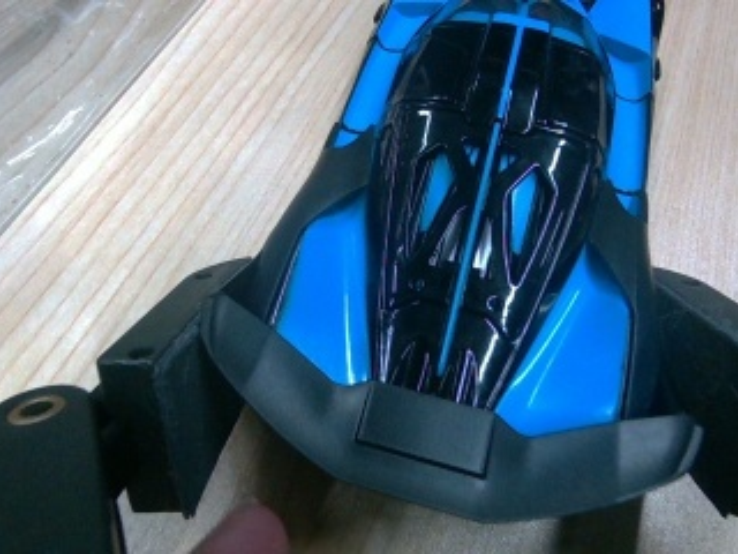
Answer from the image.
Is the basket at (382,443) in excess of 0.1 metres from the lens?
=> Not in view
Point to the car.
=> (480,174)
